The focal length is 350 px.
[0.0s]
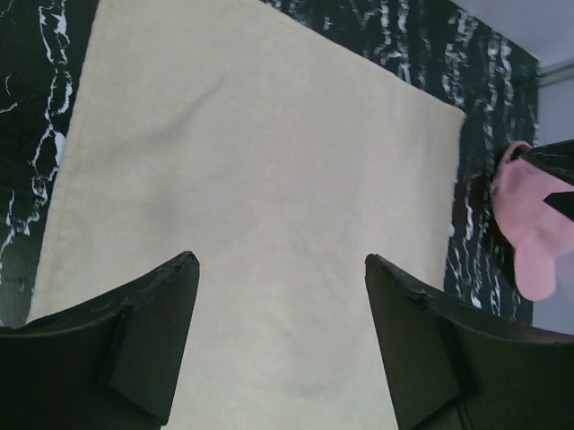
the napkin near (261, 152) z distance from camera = 37 cm
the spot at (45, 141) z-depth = 27 cm
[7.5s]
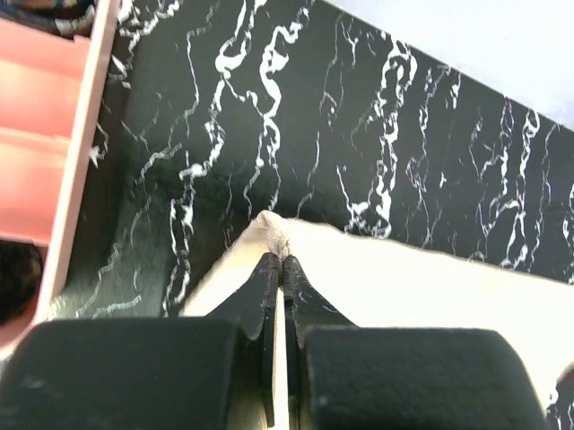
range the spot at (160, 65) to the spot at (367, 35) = 21 cm
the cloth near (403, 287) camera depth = 36 cm
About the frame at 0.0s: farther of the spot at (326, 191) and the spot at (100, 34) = the spot at (326, 191)
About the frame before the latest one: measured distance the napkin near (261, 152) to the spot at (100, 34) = 17 cm
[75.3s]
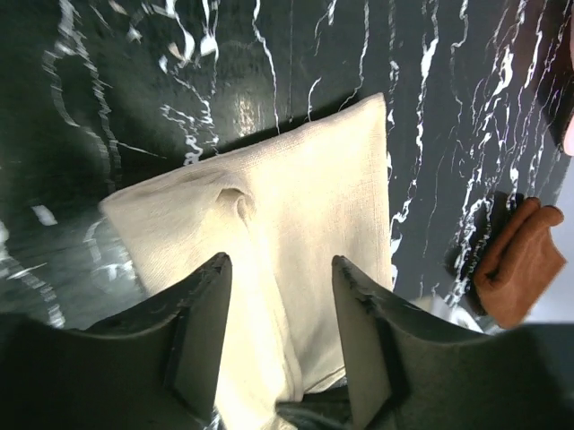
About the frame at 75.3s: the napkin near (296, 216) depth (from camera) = 23 cm
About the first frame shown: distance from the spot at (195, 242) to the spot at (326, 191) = 16 cm
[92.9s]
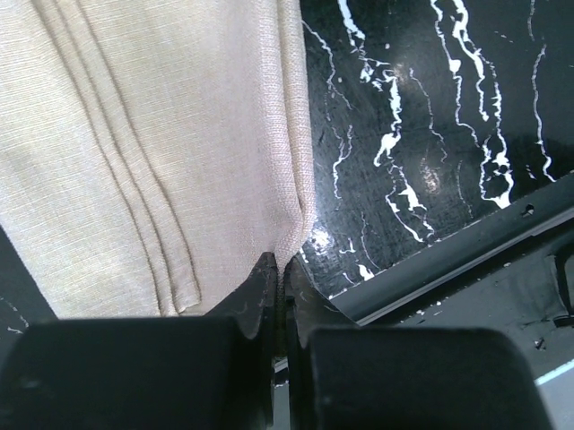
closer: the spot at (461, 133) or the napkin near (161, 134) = the napkin near (161, 134)
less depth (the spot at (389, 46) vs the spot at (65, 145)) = the spot at (65, 145)
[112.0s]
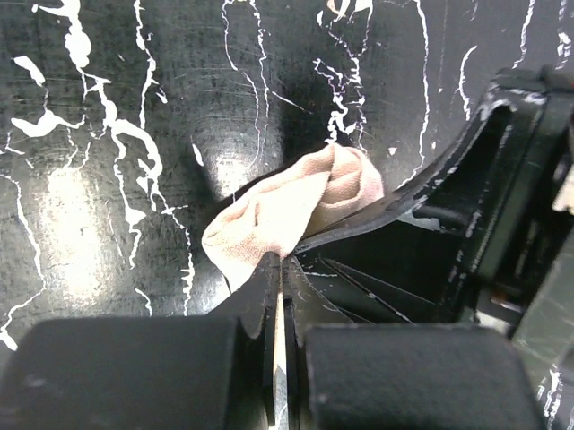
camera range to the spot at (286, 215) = 15 cm
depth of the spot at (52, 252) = 15 cm
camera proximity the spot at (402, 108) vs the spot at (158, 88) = the spot at (158, 88)
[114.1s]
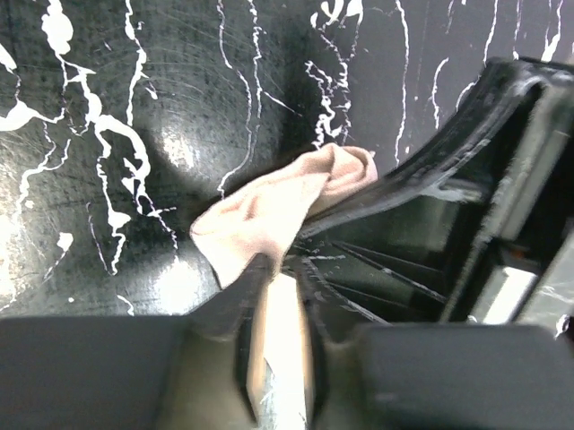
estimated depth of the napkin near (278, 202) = 15 cm
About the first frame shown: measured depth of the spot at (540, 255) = 58 cm
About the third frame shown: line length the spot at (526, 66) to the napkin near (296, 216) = 31 cm
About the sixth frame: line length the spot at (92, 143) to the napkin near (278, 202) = 8 cm
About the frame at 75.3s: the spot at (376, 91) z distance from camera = 24 cm
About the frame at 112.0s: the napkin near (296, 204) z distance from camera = 15 cm
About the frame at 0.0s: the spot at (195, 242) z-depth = 33 cm
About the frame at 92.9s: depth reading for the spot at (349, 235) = 22 cm
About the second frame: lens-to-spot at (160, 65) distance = 29 cm
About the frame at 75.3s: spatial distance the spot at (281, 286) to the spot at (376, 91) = 15 cm
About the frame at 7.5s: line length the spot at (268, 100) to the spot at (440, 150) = 21 cm
